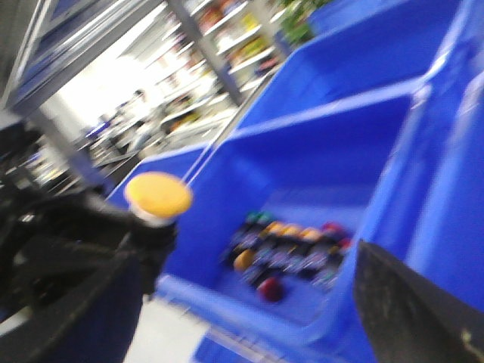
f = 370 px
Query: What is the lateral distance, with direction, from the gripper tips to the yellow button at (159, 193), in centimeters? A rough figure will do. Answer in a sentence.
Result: To be in line with the yellow button at (159, 193), the fingertips should slide 5 centimeters left.
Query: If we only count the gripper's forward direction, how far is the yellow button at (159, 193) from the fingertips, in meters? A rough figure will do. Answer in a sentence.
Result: Moving straight along its axis, the tool tip reaches the level of the yellow button at (159, 193) after 0.10 meters.
